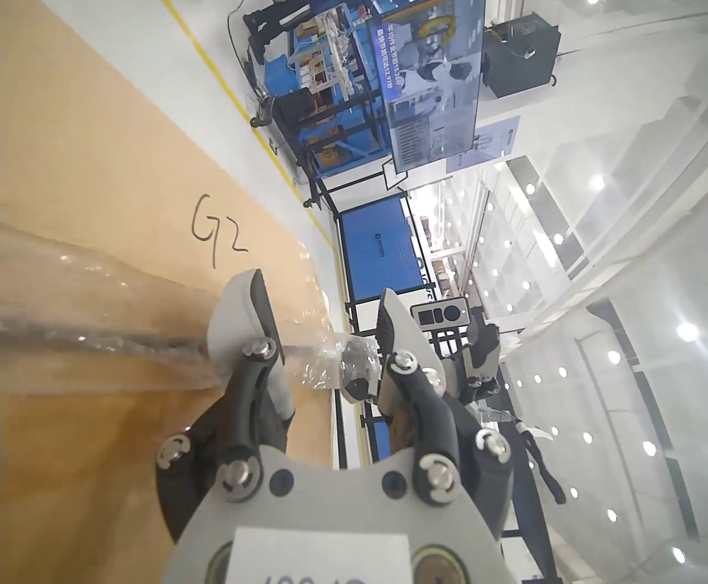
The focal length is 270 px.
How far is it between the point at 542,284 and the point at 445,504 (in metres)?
6.537

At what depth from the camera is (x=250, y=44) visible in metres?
2.269

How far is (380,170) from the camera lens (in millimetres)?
3279

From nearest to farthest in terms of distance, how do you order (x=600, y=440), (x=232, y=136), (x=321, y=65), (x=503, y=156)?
1. (x=232, y=136)
2. (x=321, y=65)
3. (x=503, y=156)
4. (x=600, y=440)

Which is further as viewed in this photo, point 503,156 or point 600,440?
point 600,440

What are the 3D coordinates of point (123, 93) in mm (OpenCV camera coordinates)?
(-171, -162, 193)

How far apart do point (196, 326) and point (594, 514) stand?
24.048 ft

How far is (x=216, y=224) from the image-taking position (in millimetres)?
273

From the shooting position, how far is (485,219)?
603.7cm

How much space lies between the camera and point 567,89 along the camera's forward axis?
8.439ft

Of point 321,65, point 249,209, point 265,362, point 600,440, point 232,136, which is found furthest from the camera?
point 600,440

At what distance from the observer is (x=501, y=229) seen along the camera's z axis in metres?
5.856

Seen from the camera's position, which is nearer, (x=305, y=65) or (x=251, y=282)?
(x=251, y=282)

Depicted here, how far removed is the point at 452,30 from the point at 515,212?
4693 mm

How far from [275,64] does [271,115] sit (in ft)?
2.929

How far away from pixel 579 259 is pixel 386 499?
6.174m

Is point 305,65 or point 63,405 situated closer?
point 63,405

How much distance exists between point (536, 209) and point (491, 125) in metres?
3.130

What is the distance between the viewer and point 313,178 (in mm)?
2929

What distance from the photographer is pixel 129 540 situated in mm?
115

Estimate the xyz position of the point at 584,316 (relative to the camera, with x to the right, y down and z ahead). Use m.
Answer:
(4.643, 0.362, 4.741)

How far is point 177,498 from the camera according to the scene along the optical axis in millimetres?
70

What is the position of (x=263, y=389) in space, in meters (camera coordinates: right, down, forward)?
(-0.028, 0.034, 0.097)
